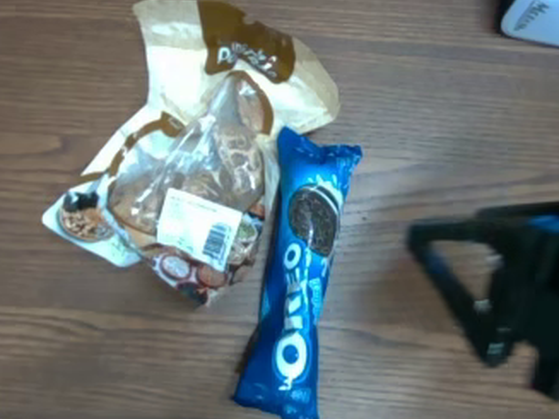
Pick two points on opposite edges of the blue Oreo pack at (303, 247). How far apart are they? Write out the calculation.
Actual size ≈ 18.2 cm
Endpoints: (275, 413), (321, 145)
Size in the image = √((321 - 275)² + (413 - 145)²) = 272 px
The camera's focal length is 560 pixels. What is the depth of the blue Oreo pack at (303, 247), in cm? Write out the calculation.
Depth = focal length · actual size / size in the image = 560 · 18.2 / 272 = 37.5 cm
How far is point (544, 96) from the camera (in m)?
0.425
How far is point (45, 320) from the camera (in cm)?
38.9
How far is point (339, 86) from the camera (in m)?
0.416
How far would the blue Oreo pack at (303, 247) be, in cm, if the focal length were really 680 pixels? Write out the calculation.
Depth = focal length · actual size / size in the image = 680 · 18.2 / 272 = 45.5 cm
